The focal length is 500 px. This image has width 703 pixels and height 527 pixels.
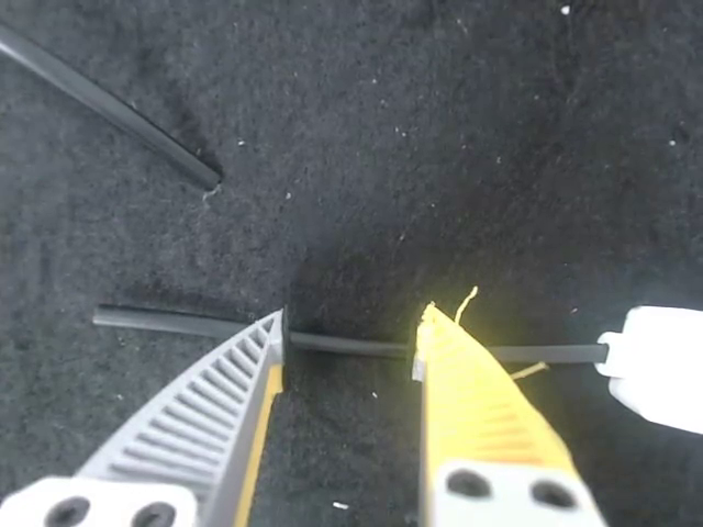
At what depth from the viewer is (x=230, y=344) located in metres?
0.11

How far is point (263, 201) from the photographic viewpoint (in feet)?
0.43

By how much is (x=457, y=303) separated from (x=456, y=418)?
0.174 feet

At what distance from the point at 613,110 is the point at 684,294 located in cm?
5.8

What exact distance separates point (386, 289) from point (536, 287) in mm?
43

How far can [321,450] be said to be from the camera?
0.14 m

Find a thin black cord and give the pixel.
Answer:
(352, 346)

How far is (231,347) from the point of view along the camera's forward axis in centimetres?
10.5

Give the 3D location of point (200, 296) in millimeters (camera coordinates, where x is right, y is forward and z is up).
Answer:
(-37, 133, -11)

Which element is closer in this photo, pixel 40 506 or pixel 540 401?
pixel 40 506

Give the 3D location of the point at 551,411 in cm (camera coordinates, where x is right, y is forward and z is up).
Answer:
(6.2, 14.6, -4.5)

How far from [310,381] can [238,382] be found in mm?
44

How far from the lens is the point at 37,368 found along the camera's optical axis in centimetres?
13.1

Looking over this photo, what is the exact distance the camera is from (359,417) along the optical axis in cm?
14.1

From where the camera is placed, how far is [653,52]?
5.55 inches

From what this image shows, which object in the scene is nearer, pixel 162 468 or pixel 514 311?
pixel 162 468

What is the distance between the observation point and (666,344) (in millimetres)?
132
